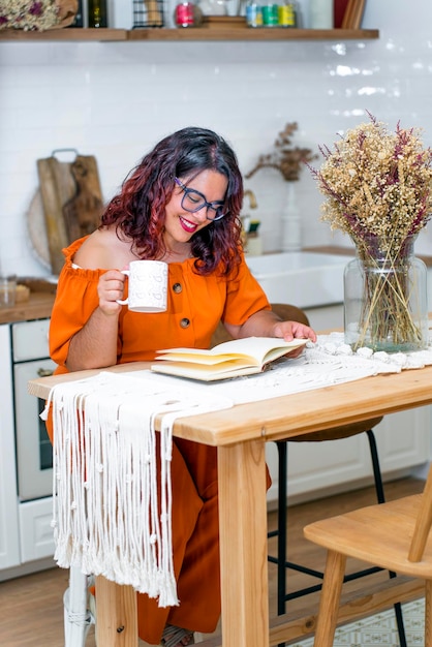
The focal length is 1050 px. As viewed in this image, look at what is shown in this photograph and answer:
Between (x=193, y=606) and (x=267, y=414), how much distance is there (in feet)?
3.00

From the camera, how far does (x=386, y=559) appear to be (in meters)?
2.07

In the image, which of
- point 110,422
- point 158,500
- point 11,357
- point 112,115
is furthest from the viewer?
point 112,115

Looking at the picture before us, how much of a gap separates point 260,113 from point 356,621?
2320 mm

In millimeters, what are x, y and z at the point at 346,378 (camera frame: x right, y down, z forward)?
(281, 119, 2254)

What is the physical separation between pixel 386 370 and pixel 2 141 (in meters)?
2.20

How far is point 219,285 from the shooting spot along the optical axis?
9.18 feet

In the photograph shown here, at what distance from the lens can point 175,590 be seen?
2.05m

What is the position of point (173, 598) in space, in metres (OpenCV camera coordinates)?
(-0.08, 0.54, 2.04)

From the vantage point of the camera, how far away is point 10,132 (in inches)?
157

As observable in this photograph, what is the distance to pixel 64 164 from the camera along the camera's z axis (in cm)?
409

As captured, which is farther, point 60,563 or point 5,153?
point 5,153

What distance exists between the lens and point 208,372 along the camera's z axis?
2.23 m

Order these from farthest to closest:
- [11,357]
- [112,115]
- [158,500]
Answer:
1. [112,115]
2. [11,357]
3. [158,500]

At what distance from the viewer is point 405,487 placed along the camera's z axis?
177 inches

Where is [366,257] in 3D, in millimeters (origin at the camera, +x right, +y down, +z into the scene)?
(355, -155, 2471)

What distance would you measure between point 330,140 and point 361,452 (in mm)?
1491

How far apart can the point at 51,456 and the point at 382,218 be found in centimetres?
169

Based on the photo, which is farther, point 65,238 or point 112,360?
point 65,238

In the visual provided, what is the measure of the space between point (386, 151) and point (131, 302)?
2.17 ft

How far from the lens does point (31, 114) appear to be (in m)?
4.04

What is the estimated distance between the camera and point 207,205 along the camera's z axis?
2.54 m

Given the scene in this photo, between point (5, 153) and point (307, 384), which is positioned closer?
point (307, 384)
